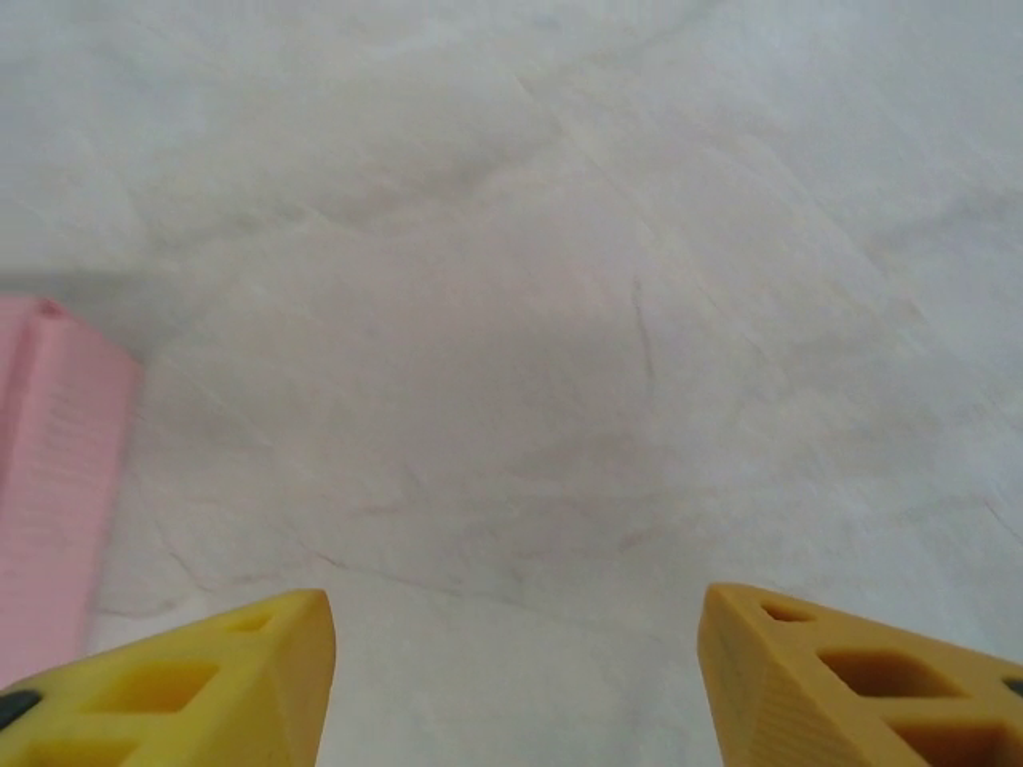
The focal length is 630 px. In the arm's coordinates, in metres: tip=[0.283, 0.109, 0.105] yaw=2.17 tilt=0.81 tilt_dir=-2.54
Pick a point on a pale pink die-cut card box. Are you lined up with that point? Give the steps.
Pale pink die-cut card box: pixel (69, 384)
Where the gripper would land if it went straight down: (515, 620)
Gap right in the picture: about -0.125 m
Gap up in the picture: about 0.064 m
Picture right, in the arm's axes = (cos(yaw), sin(yaw)) = (cos(2.17), sin(2.17)) = (-0.564, 0.826)
Picture up, in the arm's axes = (-sin(yaw), cos(yaw)) = (-0.826, -0.564)
Move = gap right * picture right + gap up * picture up = -0.125 * (-0.564, 0.826) + 0.064 * (-0.826, -0.564) = (0.018, -0.139) m
Goal = tip + move = (0.283, 0.109) + (0.018, -0.139) = (0.301, -0.030) m
Distance to move = sqrt(0.018^2 + (-0.139)^2) = 0.140 m
Lined up (within 0.02 m)? 0.140 >= 0.02, so no
